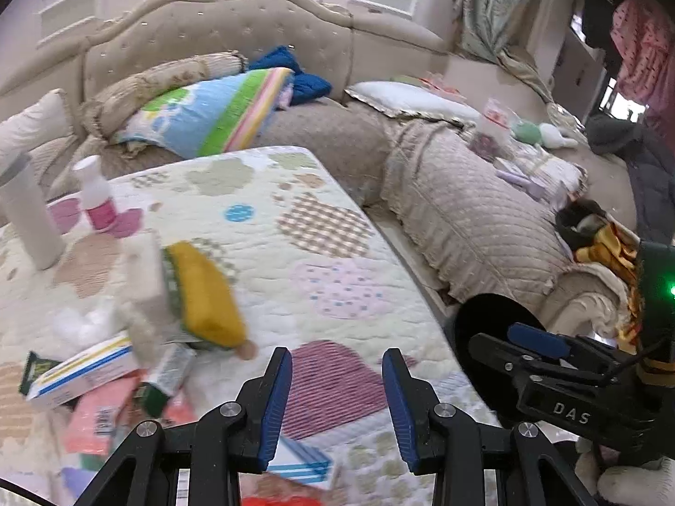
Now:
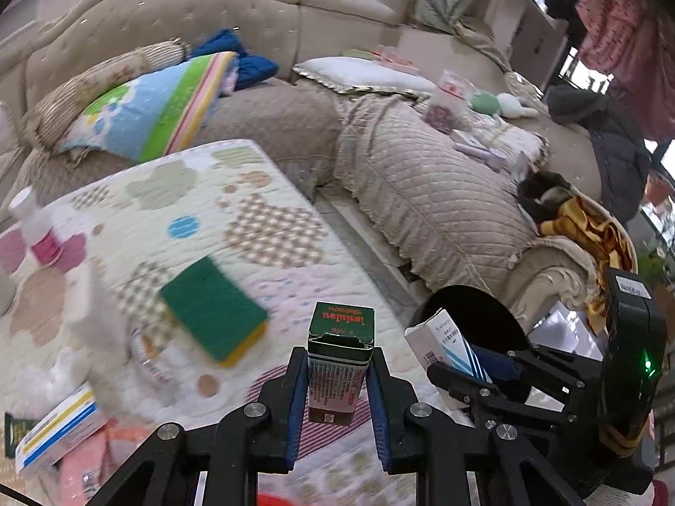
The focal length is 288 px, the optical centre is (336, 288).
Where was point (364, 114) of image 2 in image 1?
[411, 138]
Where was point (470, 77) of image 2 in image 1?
[513, 106]
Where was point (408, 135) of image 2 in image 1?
[453, 160]
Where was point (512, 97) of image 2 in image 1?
[553, 128]
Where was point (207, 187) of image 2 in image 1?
[263, 183]
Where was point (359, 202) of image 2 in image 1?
[404, 224]
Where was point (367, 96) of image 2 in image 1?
[415, 121]
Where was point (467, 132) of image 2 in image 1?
[509, 160]
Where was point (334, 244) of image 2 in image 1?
[380, 243]
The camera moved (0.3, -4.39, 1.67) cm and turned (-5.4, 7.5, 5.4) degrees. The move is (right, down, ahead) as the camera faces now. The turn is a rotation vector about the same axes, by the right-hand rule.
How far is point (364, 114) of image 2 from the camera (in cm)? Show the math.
In image 1: (411, 138)
Lens distortion: too large to triangulate
Estimated depth ≈ 100.5 cm
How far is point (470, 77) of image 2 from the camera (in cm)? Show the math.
In image 1: (513, 106)
Lens distortion: too large to triangulate
Estimated depth ≈ 111.6 cm
